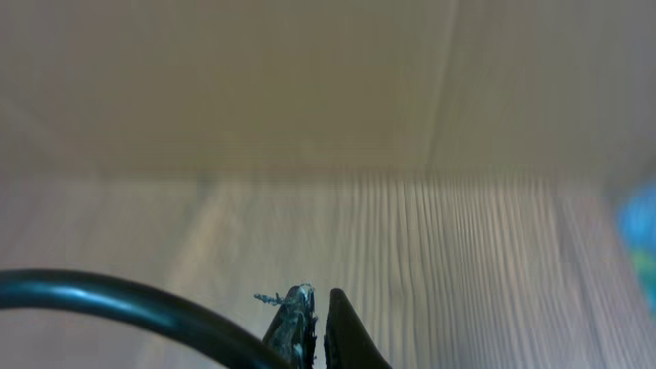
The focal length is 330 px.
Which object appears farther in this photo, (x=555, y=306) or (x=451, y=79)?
(x=555, y=306)

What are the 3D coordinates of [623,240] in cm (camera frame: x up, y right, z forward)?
(-5.0, 26.0, 28.8)

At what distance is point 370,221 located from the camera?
33.0cm

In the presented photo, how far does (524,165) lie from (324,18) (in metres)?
0.247

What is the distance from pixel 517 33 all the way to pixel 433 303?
0.214 meters

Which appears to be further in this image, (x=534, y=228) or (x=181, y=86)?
(x=534, y=228)

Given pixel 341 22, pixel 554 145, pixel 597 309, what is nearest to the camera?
pixel 341 22

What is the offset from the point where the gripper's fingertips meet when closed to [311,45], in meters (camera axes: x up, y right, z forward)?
(0.127, -0.009, 0.127)

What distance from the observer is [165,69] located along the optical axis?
0.245 meters

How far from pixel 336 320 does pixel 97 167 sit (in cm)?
40.3

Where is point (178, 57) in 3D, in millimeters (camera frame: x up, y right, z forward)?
(89, -104, 236)

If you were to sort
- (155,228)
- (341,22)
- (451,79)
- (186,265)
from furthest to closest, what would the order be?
(155,228) → (186,265) → (451,79) → (341,22)

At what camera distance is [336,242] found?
12.77 inches

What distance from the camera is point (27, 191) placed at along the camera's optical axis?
0.412 m

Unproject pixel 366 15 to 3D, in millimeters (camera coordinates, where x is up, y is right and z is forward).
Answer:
(102, 25, 202)

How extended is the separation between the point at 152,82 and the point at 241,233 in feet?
0.534

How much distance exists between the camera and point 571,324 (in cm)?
26.2

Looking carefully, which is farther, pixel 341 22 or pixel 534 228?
pixel 534 228

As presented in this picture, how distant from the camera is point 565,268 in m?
0.283

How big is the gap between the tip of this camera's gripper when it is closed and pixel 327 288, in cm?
21.7

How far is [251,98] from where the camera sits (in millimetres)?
269

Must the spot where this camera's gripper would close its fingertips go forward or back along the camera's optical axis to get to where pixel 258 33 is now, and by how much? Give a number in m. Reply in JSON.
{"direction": "forward", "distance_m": 0.120}

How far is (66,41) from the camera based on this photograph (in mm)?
228

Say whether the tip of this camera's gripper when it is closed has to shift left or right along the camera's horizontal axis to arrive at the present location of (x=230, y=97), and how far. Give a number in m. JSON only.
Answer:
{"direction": "left", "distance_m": 0.077}

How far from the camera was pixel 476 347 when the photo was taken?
264 mm

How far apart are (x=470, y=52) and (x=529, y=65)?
0.045m

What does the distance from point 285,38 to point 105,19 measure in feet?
0.378
